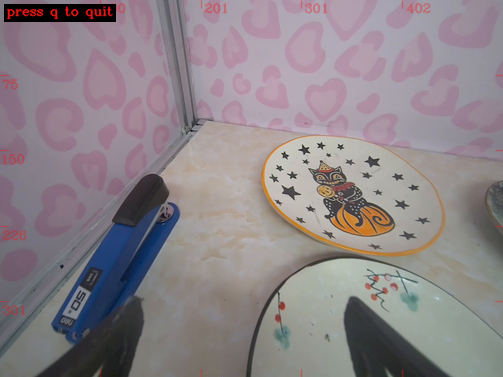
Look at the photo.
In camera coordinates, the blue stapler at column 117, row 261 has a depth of 18.3 cm.
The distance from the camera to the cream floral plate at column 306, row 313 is 17.8 cm.
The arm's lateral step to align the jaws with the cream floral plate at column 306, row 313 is 5.7 cm to the right.
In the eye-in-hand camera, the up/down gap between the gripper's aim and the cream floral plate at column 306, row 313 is 8.1 cm down.
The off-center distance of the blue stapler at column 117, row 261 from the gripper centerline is 10.5 cm to the left.
